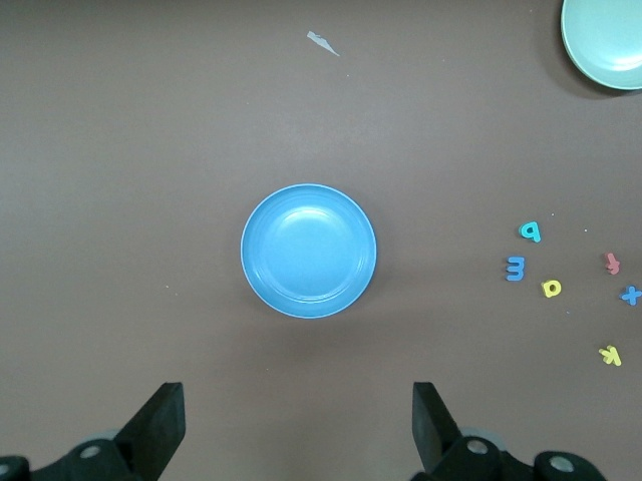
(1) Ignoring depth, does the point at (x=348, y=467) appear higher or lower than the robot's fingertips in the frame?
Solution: Lower.
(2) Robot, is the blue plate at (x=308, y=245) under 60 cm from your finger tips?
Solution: Yes.
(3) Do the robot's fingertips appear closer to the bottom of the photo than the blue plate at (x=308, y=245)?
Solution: Yes.
